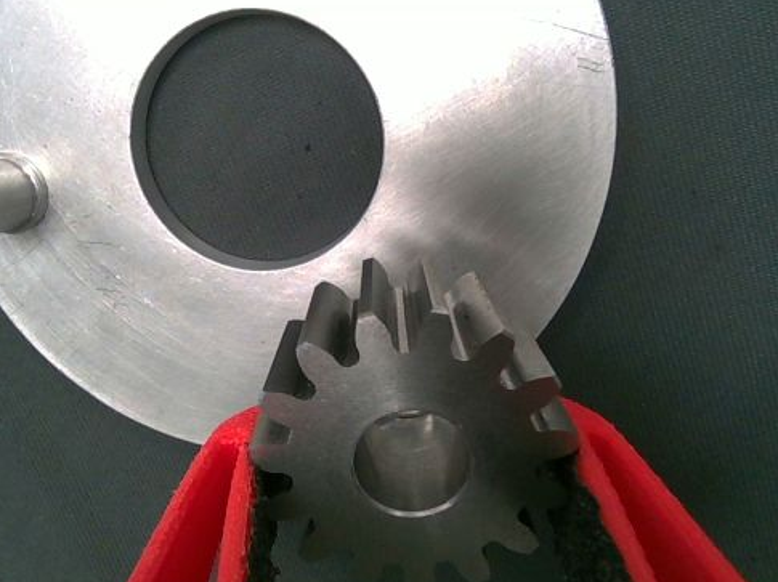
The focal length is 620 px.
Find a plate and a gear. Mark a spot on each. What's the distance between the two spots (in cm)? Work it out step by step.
Plate: at (74, 71), depth ~ 11.9 cm
Gear: at (414, 441), depth ~ 8.6 cm
Gap in the image plane ~ 8.8 cm
Depth gap = 11.9 - 8.6 = 3.3 cm
Total distance = sqrt(gap in the image plane**2 + depth gap**2) = sqrt(8.8**2 + 3.3**2) = 9.4 cm
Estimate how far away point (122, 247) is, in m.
0.128
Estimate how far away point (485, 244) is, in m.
0.121
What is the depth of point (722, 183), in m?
0.120
